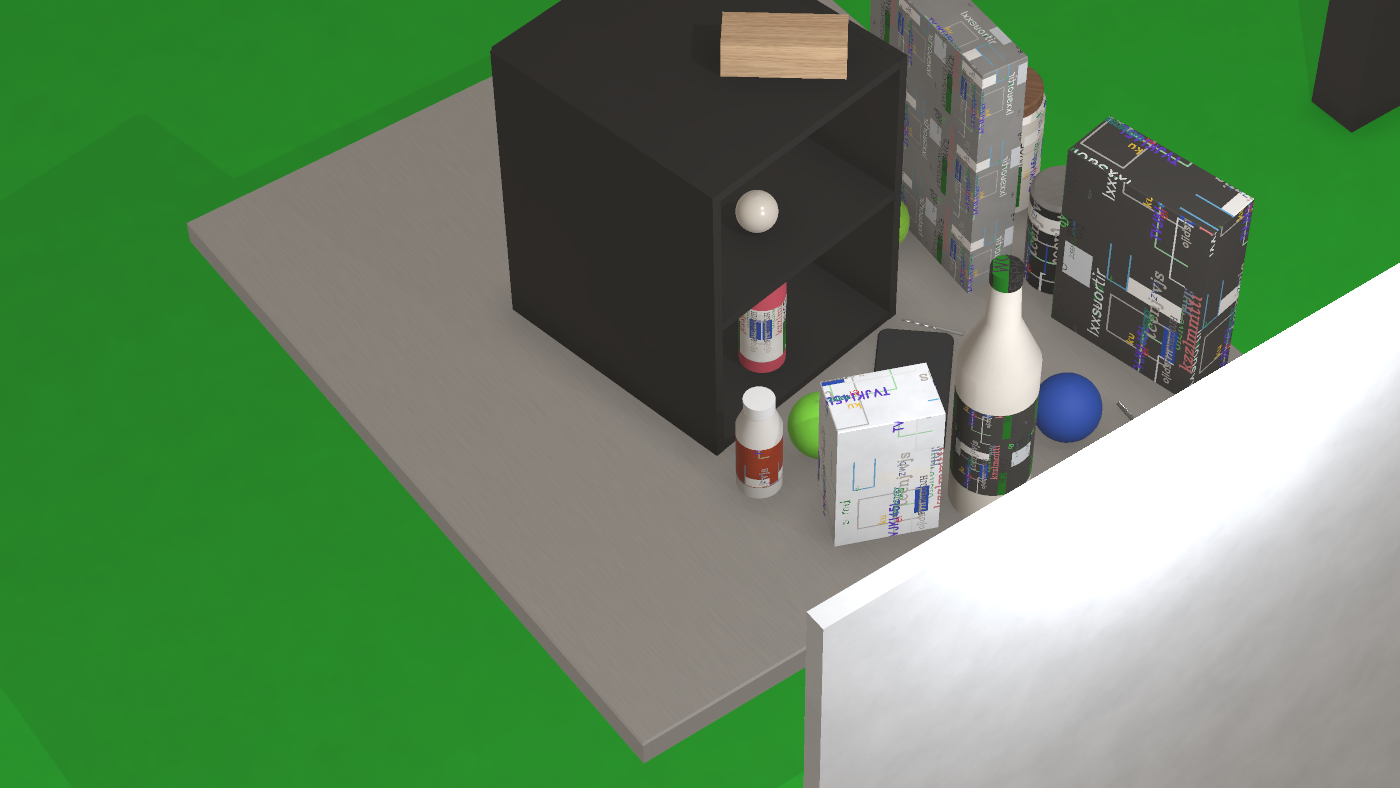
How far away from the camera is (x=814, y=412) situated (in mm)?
2870

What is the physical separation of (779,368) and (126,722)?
1.035 meters

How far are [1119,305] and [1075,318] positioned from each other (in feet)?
0.234

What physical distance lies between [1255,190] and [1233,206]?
1.357 metres

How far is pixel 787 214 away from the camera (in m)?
2.881

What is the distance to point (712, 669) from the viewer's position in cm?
274.3

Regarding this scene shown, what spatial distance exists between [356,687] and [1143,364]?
1109 mm

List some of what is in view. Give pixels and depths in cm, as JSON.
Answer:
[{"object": "ball", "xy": [756, 211], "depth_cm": 283.6}, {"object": "bottle", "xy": [995, 397], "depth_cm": 272.3}]

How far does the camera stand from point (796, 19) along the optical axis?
108.68 inches

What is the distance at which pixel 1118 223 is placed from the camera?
286.7cm

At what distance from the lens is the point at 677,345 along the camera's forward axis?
2848 millimetres

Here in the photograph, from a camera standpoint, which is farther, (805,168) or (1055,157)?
(1055,157)

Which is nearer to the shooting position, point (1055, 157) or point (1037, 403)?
point (1037, 403)

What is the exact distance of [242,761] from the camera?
3529 millimetres

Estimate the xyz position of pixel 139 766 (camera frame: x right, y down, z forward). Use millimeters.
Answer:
(-643, 427, 3526)

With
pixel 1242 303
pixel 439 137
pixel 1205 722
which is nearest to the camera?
pixel 1205 722

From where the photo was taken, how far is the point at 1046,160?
13.704 feet

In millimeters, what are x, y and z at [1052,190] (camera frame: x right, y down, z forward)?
(341, -197, 2972)
